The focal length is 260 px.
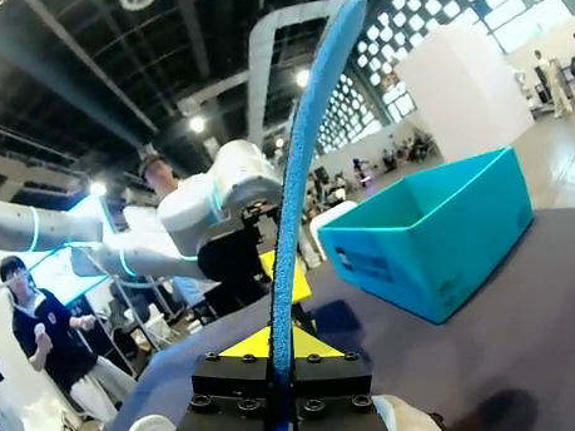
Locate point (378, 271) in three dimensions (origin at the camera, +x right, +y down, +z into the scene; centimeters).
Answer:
(14.3, 8.6, 38.9)

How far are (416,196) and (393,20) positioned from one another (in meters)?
6.720

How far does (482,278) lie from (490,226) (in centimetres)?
7.5

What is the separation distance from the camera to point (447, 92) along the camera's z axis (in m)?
4.373

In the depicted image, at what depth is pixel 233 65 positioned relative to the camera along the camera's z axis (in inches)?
219.21

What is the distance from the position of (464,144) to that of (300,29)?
15.203ft

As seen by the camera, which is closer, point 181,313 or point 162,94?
point 181,313

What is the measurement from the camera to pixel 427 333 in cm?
27.4

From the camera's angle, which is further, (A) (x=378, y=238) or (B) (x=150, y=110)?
(B) (x=150, y=110)

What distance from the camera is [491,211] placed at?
0.295 metres

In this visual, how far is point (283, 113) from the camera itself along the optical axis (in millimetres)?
7825

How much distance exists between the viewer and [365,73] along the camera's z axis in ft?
21.940

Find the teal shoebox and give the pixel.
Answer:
(435, 231)

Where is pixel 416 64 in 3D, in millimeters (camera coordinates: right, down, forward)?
(2875, -3421, 4698)

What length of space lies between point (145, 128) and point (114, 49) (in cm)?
272.6

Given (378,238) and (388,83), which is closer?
(378,238)

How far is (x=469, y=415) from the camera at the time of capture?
0.133 m

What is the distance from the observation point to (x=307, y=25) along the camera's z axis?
5253 millimetres
